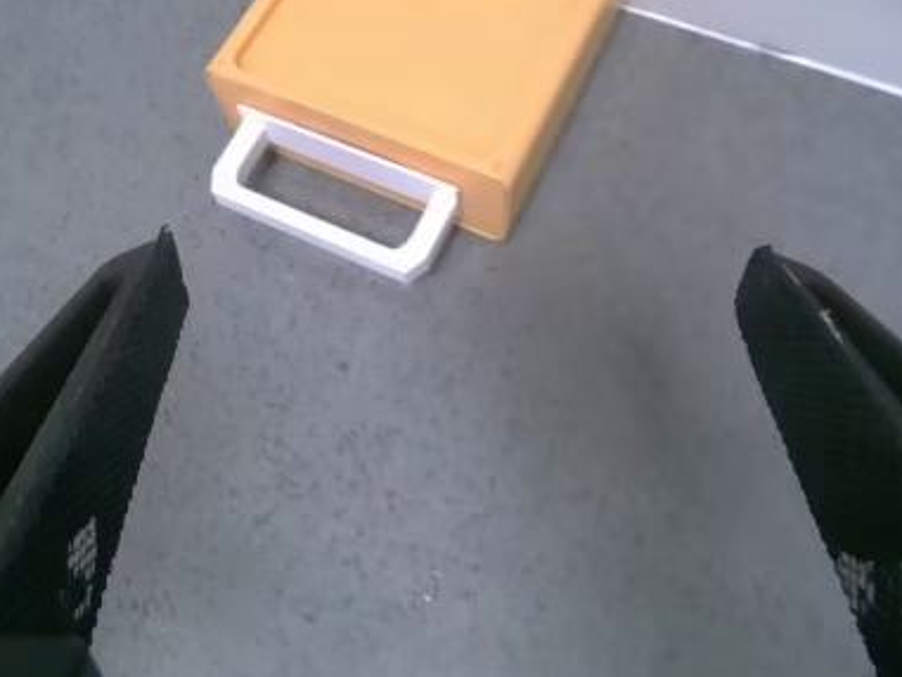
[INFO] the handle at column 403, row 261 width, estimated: 6.3 cm.
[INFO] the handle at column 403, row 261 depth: 43.6 cm.
